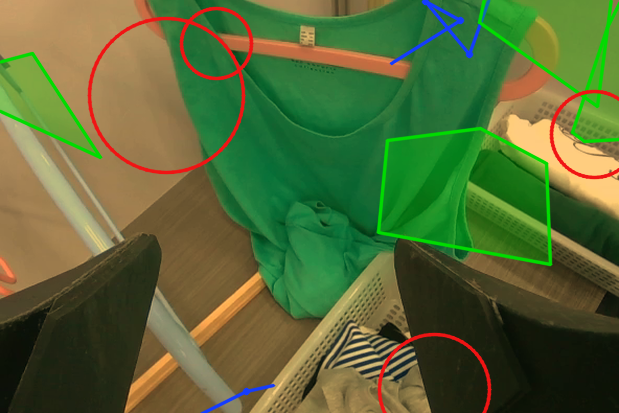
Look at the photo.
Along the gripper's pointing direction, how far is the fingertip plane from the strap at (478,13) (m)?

Approximately 0.206 m

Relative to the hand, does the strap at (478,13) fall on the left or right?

Right

